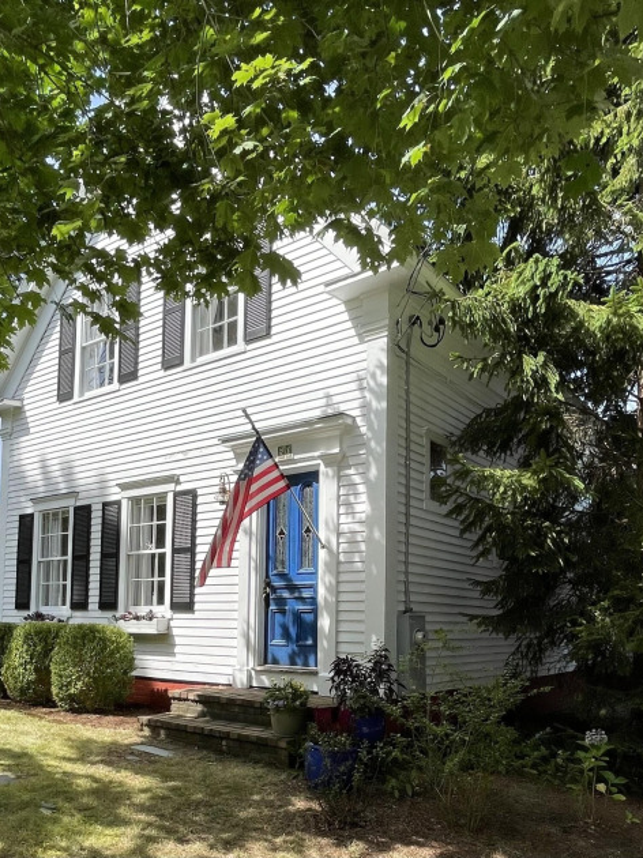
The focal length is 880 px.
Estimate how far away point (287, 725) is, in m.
7.141
